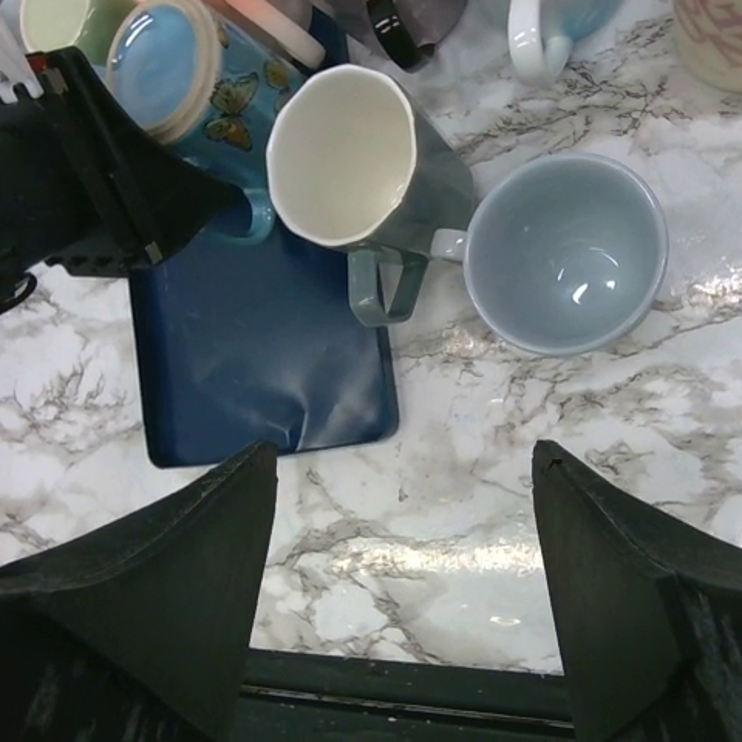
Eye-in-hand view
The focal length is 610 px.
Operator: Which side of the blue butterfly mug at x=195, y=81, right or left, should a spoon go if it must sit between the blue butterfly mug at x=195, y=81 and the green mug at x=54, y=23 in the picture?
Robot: Left.
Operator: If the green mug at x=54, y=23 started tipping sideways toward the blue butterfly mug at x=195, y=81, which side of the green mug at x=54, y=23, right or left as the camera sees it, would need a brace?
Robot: Right.
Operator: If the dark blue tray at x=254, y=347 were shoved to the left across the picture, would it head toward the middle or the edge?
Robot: The edge.
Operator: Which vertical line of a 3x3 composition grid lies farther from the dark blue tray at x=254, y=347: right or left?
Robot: Right.
